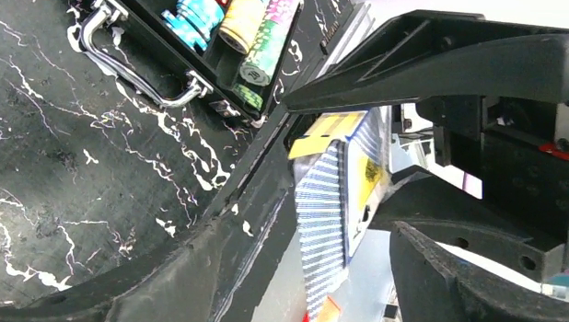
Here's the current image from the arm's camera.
Depth estimate for point <183, 111>, please. No need to be exact.
17 inches
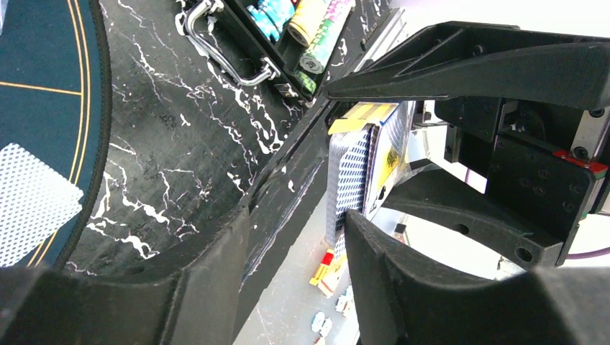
Depth estimate for point <570, 168>, please. No need to be exact.
5 inches
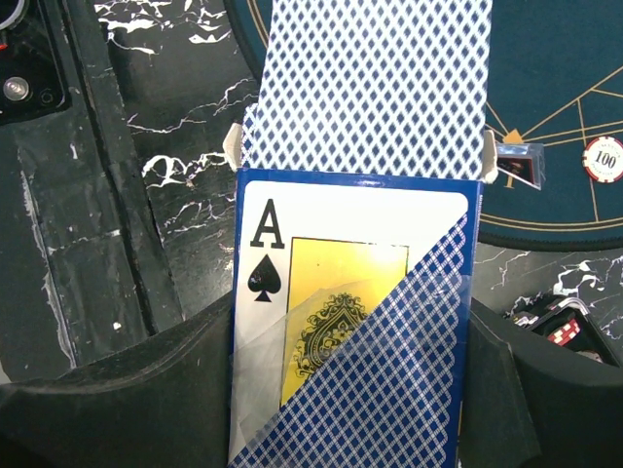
Depth estimate for point <529, 20>, please. No need to be exact.
14 inches
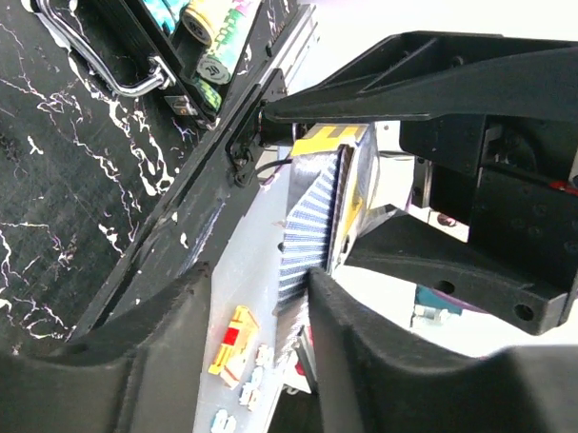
Depth estimate for point <196, 274>, please. No need to be exact.
5 inches
